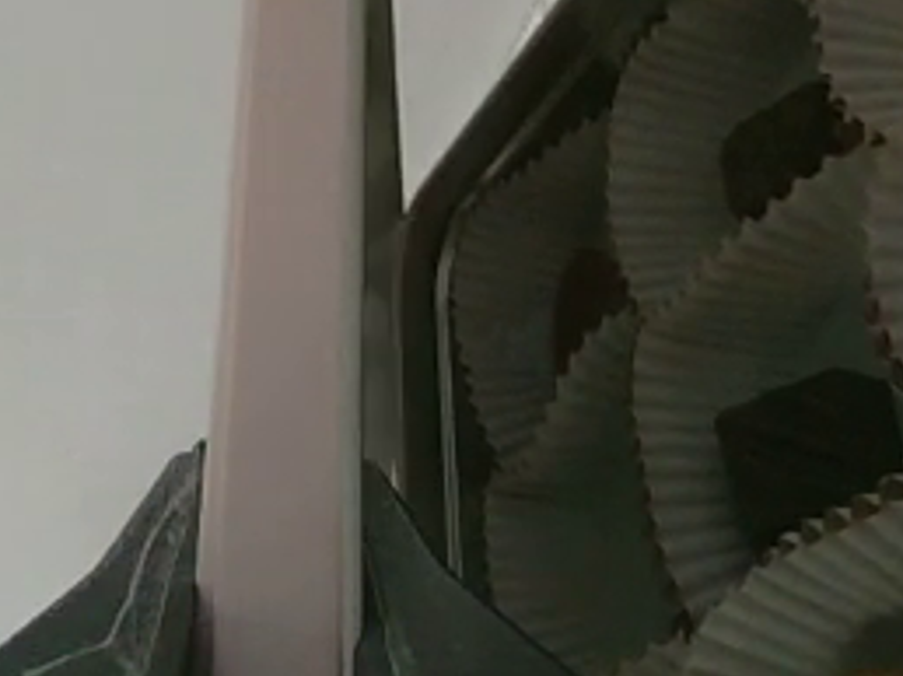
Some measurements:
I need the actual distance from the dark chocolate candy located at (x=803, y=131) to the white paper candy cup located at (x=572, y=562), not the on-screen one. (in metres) roughly 0.100 m
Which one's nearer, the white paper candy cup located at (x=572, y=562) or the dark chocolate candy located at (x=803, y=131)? the dark chocolate candy
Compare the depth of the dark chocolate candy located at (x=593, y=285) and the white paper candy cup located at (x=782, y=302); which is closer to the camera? the white paper candy cup
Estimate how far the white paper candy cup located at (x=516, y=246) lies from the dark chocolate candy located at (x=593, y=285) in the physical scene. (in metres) roughly 0.026 m
